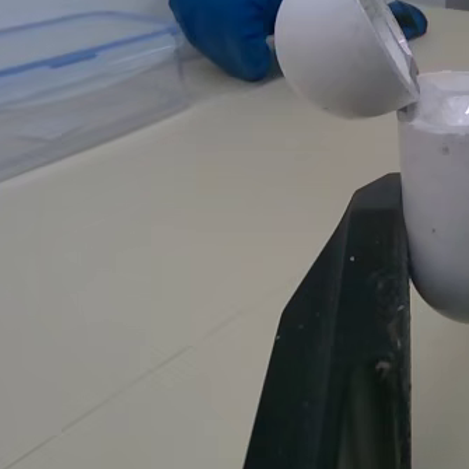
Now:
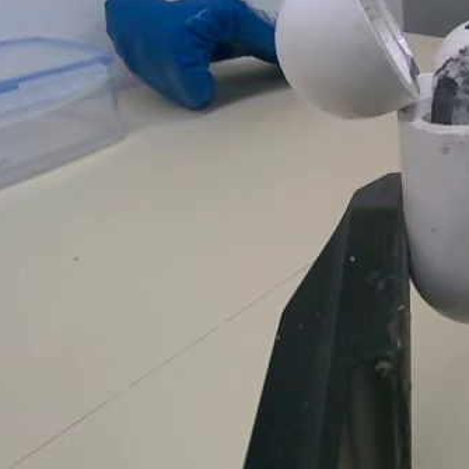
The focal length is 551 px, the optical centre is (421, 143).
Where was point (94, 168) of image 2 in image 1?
[165, 133]
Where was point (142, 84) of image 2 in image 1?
[202, 56]
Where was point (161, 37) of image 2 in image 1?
[222, 10]
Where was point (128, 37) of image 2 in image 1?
[189, 10]
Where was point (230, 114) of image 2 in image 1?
[286, 84]
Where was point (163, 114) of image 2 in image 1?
[223, 84]
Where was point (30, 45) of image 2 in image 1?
[100, 18]
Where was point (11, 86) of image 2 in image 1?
[92, 55]
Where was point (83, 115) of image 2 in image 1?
[153, 84]
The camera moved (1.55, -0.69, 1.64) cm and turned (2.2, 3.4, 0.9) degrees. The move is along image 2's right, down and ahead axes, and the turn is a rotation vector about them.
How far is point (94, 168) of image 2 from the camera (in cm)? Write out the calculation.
Match in image 1: (165, 133)
Lens distortion: too large to triangulate
Depth ≈ 41.5 cm
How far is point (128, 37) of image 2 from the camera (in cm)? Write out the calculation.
Match in image 1: (189, 10)
Lens distortion: too large to triangulate
Depth ≈ 55.2 cm
